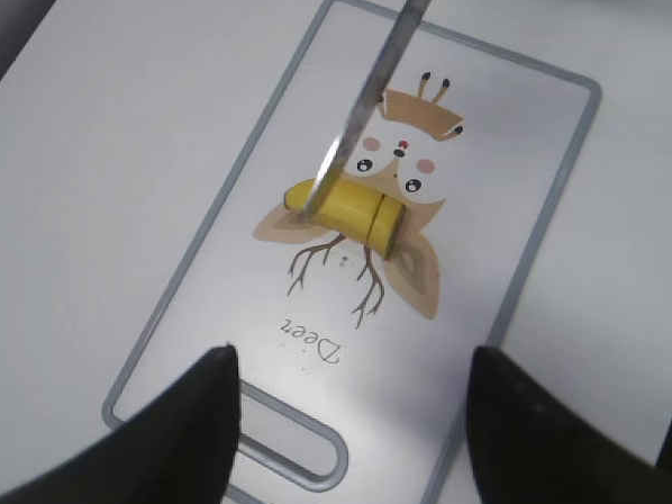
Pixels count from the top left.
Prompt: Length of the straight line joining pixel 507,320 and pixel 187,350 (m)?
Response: 0.217 meters or so.

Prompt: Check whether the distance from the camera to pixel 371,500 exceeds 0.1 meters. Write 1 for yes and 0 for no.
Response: 1

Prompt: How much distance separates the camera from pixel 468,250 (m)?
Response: I'd estimate 0.375 meters.

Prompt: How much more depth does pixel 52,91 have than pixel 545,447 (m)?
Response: Around 0.370 meters, I think.

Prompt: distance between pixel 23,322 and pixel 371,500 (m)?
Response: Roughly 0.276 meters in a straight line.

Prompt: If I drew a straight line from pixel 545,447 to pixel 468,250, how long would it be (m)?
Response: ~0.301 meters

